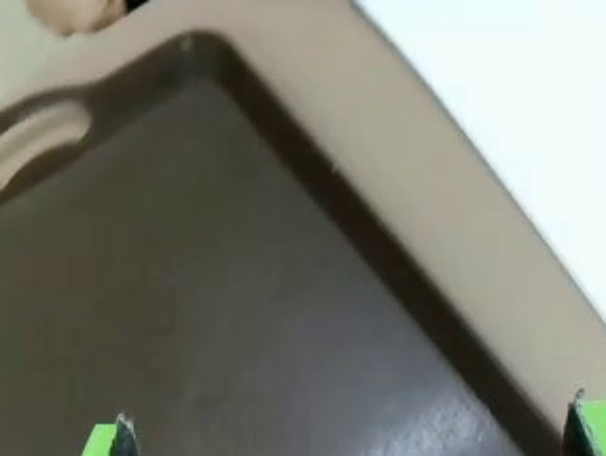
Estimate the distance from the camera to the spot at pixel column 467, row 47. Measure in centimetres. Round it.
The spot at pixel column 467, row 47 lies at roughly 49cm from the camera.
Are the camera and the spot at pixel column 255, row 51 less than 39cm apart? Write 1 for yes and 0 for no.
0
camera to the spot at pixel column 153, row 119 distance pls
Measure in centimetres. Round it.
Looking through the camera, the spot at pixel column 153, row 119 is about 48cm away.
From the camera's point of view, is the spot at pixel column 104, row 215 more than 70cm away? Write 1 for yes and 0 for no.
0
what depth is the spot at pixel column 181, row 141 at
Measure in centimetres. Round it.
The range from the camera to the spot at pixel column 181, row 141 is 47cm.
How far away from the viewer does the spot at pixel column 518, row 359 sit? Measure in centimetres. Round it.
Along the camera's viewing axis, the spot at pixel column 518, row 359 is 42cm out.
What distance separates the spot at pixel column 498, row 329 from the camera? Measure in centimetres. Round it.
As far as I can tell, the spot at pixel column 498, row 329 is 43cm from the camera.
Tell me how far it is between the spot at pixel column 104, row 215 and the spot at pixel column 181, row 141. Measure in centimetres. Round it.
The spot at pixel column 104, row 215 and the spot at pixel column 181, row 141 sit about 7cm from each other.
